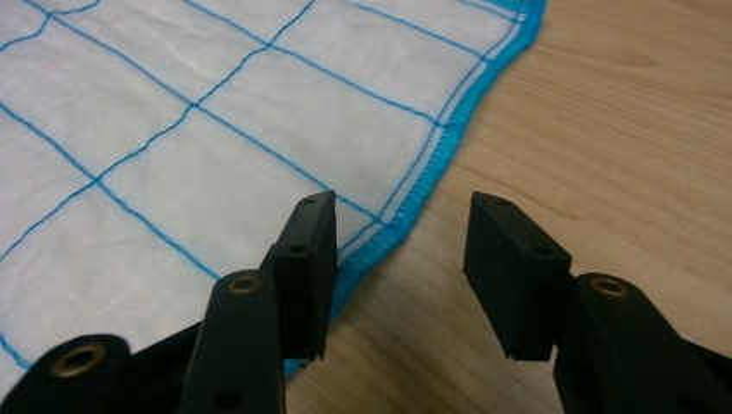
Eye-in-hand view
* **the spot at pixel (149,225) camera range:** 13 centimetres
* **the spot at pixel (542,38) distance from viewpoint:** 17 centimetres
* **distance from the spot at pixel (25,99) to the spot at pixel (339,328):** 16 centimetres
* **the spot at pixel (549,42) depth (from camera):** 17 centimetres
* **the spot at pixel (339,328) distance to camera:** 11 centimetres
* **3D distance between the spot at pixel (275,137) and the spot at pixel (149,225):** 5 centimetres
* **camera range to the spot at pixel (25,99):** 16 centimetres
